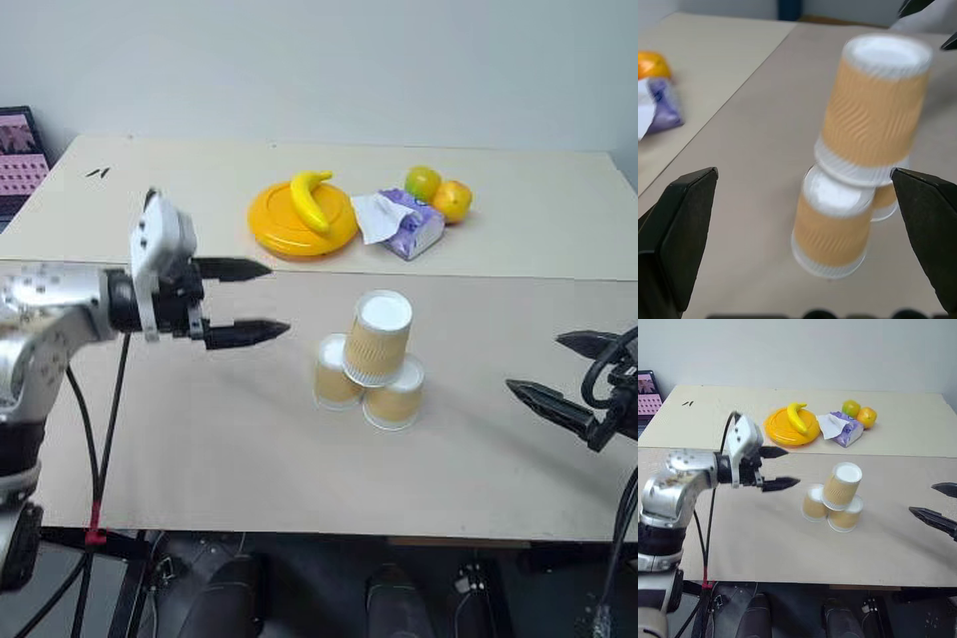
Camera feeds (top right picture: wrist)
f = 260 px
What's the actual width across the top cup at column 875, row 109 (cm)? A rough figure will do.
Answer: Approx. 6 centimetres
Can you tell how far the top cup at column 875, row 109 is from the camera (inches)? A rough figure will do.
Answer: Approx. 6 inches
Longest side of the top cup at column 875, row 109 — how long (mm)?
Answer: Approx. 98 millimetres
